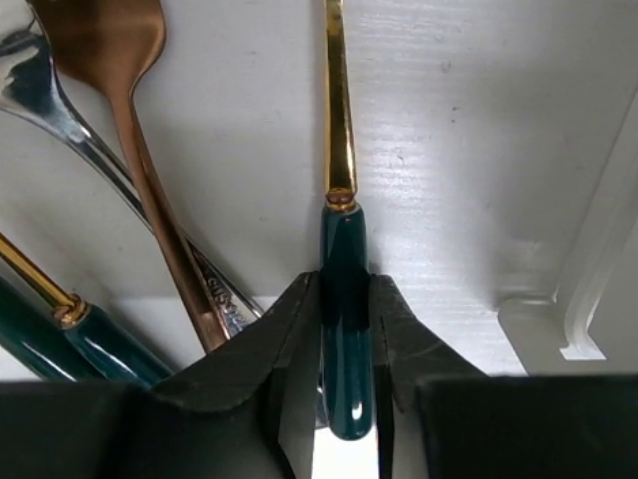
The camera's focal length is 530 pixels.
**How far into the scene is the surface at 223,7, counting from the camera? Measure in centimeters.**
11.0 cm

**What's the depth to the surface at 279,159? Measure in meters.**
0.129 m

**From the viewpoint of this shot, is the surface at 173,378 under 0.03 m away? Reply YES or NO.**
NO

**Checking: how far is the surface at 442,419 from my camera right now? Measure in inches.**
1.2 in

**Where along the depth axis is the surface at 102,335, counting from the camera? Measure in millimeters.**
144 mm

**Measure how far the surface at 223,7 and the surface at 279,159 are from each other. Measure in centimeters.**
3.6 cm

